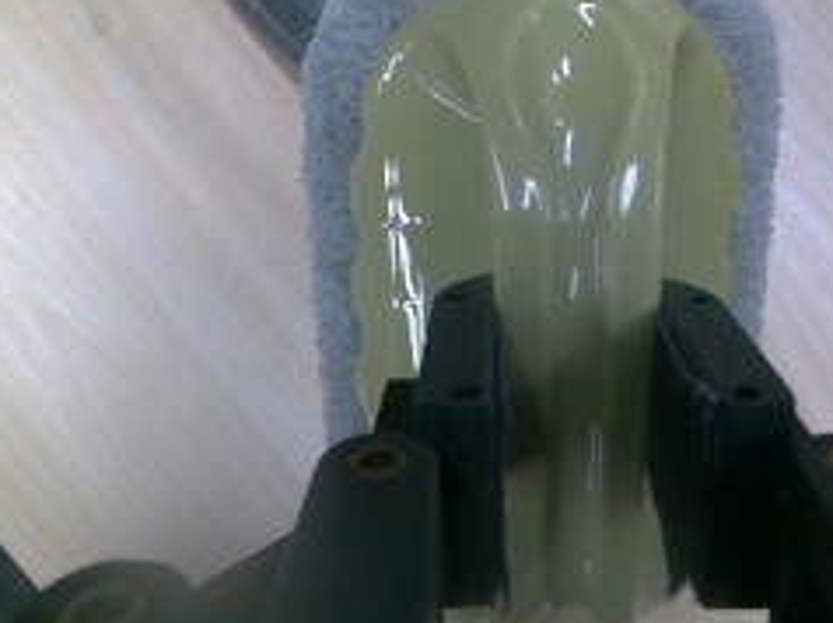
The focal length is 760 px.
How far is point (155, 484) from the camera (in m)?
0.27
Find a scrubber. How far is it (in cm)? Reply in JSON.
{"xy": [544, 57], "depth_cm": 9.5}
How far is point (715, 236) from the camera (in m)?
0.13
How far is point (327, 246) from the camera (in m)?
0.14
